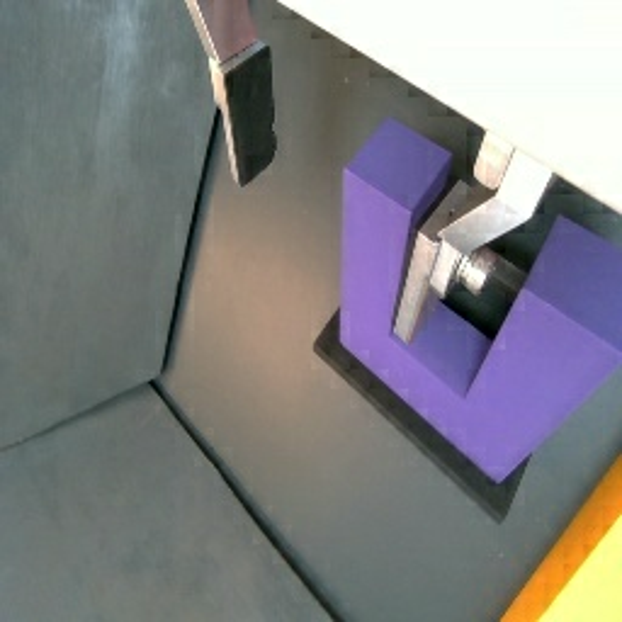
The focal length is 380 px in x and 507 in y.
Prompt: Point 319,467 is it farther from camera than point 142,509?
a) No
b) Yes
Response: a)

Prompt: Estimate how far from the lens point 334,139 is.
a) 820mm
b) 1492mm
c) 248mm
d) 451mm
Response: c)

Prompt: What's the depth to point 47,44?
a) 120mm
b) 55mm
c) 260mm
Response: c)

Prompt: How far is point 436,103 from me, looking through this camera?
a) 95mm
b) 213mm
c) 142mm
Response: b)

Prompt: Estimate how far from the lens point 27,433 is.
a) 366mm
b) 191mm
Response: a)

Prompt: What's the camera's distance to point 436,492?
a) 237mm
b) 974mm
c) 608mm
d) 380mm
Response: a)

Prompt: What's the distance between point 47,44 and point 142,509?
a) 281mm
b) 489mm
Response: a)

